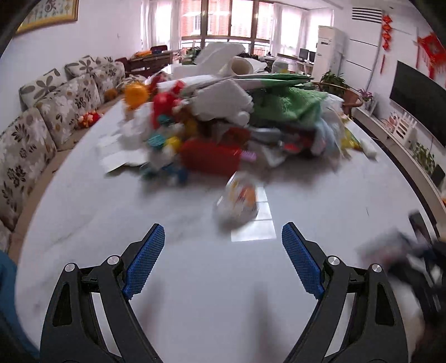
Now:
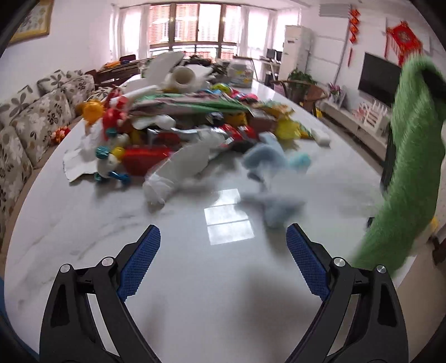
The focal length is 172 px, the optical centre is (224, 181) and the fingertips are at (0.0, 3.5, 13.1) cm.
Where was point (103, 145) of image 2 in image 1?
[154, 133]
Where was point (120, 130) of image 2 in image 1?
[174, 118]
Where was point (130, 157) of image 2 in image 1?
[191, 151]
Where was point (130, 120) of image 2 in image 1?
[187, 108]
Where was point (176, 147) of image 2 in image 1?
[244, 145]
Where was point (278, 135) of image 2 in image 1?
[340, 145]
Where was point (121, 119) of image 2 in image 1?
[177, 106]
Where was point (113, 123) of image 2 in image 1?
[167, 110]
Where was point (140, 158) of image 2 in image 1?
[206, 154]
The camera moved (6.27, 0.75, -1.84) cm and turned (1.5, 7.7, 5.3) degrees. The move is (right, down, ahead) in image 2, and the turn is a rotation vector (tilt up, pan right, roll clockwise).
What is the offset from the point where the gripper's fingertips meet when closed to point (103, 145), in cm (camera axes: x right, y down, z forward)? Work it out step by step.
Match in image 1: (154, 133)
Lens distortion: too large to triangulate
Depth by eye ≈ 24.2 cm
Right of the camera ≈ -21.0 cm
Down from the camera ≈ -6.4 cm
Offset = (right, down, depth) − fingertips = (-21.0, -6.4, 24.2) − (0.0, 3.5, 13.1) = (-21.0, -9.9, 11.1) cm
Would the fingertips close on that exact spot? no
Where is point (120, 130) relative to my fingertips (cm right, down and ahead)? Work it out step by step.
Match in image 1: (174, 118)
Lens distortion: too large to triangulate
Depth by eye ≈ 23.1 cm
Right of the camera ≈ -16.5 cm
Down from the camera ≈ -8.2 cm
Offset = (right, down, depth) − fingertips = (-16.5, -8.2, 23.1) − (0.0, 3.5, 13.1) = (-16.5, -11.7, 10.0) cm
Would the fingertips close on that exact spot? no
